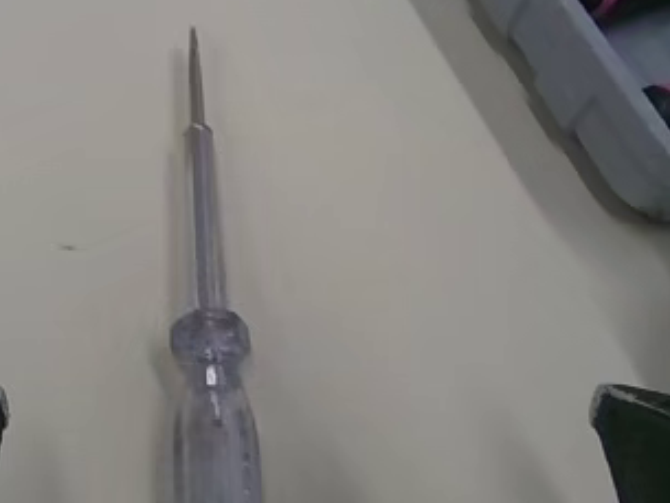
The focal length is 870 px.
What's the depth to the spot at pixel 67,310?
131 mm

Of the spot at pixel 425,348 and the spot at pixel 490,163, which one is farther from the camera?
The spot at pixel 490,163

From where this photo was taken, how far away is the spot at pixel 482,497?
136 mm

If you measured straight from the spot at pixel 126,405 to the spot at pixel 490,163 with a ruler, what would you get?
84 mm

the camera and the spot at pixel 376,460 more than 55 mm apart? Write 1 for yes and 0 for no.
1

